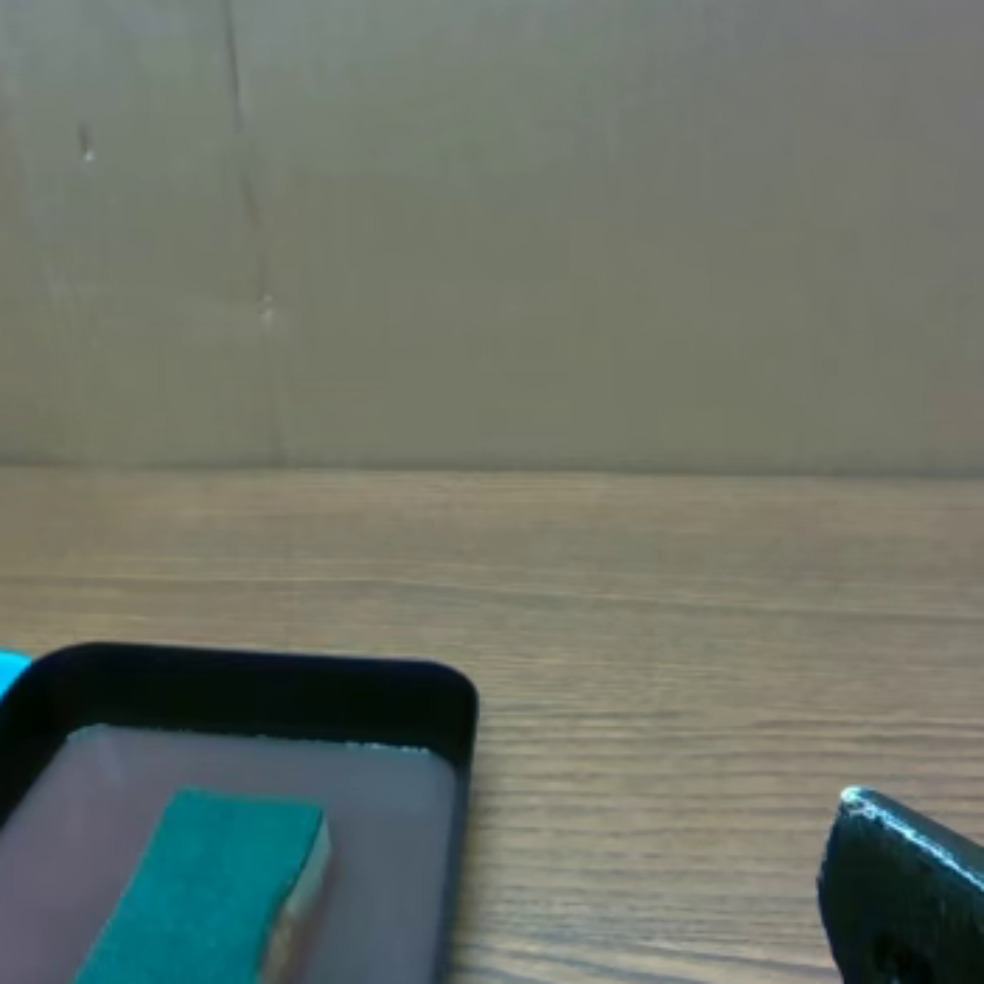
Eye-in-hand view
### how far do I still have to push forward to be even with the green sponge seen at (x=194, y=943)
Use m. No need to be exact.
0.11 m

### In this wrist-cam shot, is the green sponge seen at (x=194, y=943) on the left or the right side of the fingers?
left

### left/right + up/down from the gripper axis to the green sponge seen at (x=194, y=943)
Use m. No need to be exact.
left 0.05 m, then down 0.15 m

